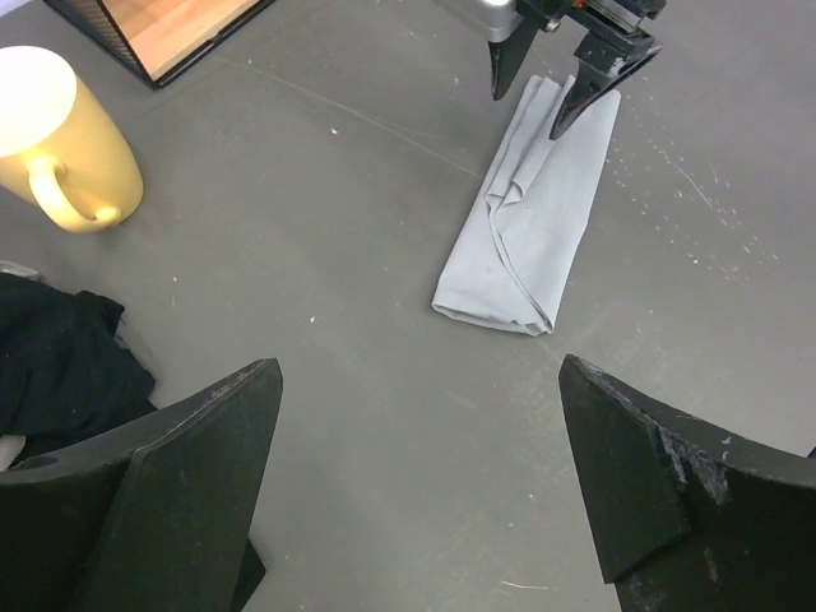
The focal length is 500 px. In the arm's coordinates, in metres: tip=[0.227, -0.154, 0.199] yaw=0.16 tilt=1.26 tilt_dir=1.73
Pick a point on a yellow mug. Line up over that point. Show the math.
Yellow mug: pixel (66, 158)
Where the gripper would land: (423, 445)
Error right in the image ≈ -0.211 m
Error up in the image ≈ 0.153 m
Image right, in the arm's axes = (cos(yaw), sin(yaw)) = (cos(0.16), sin(0.16)) = (0.987, 0.159)
Image up, in the arm's axes = (-sin(yaw), cos(yaw)) = (-0.159, 0.987)
Move = error right · image right + error up · image up = -0.211 · (0.987, 0.159) + 0.153 · (-0.159, 0.987) = (-0.233, 0.117) m
New position = tip + move = (0.227, -0.154) + (-0.233, 0.117) = (-0.006, -0.037) m
Distance to move = √((-0.233)² + 0.117²) = 0.261 m
Lined up already (within 0.02 m)? 0.261 ≥ 0.02, so no
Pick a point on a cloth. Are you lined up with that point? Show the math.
Cloth: pixel (502, 281)
Where the gripper would land: (423, 445)
Error right in the image ≈ 0.056 m
Error up in the image ≈ 0.111 m
Image right, in the arm's axes = (cos(yaw), sin(yaw)) = (cos(0.16), sin(0.16)) = (0.987, 0.159)
Image up, in the arm's axes = (-sin(yaw), cos(yaw)) = (-0.159, 0.987)
Move = error right · image right + error up · image up = 0.056 · (0.987, 0.159) + 0.111 · (-0.159, 0.987) = (0.038, 0.118) m
New position = tip + move = (0.227, -0.154) + (0.038, 0.118) = (0.265, -0.036) m
Distance to move = √(0.038² + 0.118²) = 0.124 m
Lined up (within 0.02 m)? 0.124 ≥ 0.02, so no
